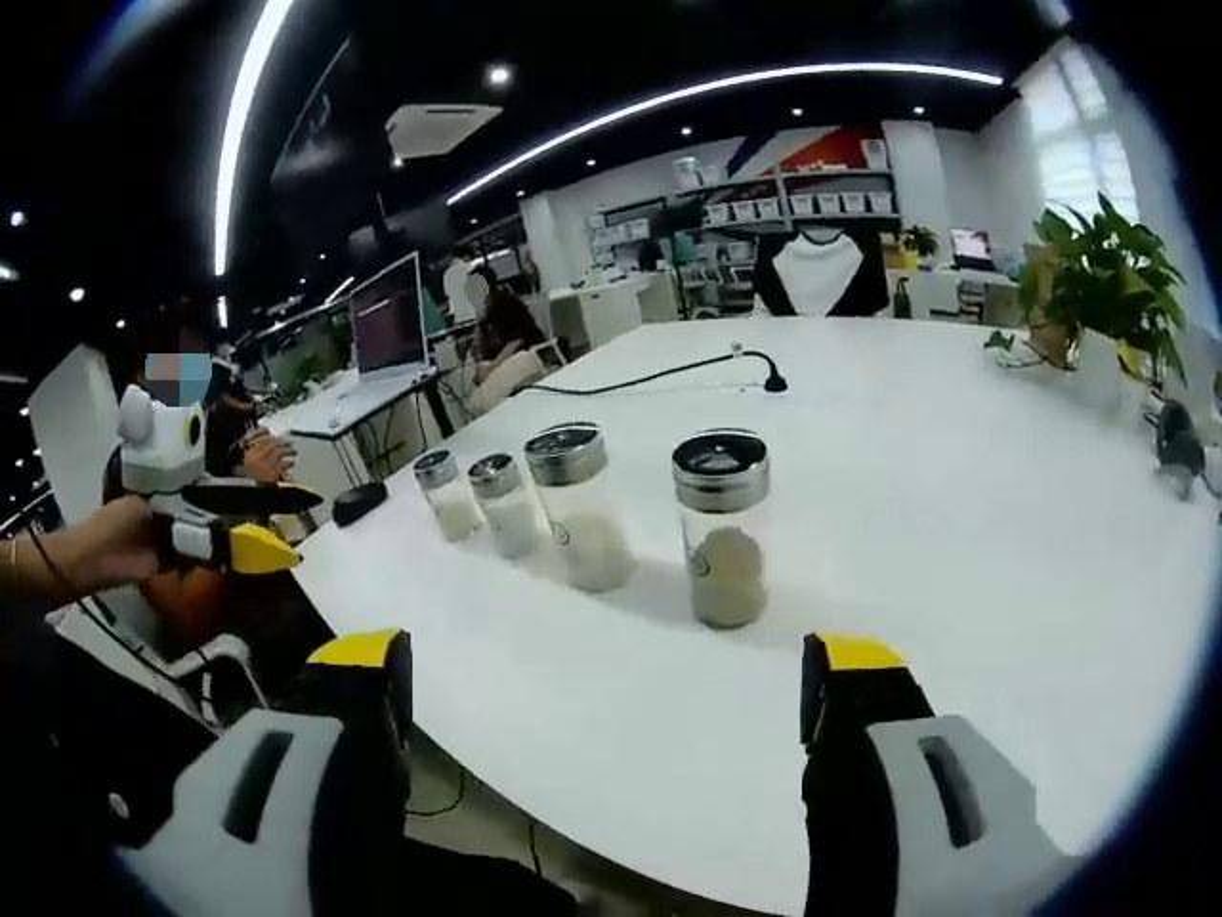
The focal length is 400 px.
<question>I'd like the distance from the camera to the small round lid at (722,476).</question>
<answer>19.3cm</answer>
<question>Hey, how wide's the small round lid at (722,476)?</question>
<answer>4.9cm</answer>
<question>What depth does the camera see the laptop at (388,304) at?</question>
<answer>75.0cm</answer>
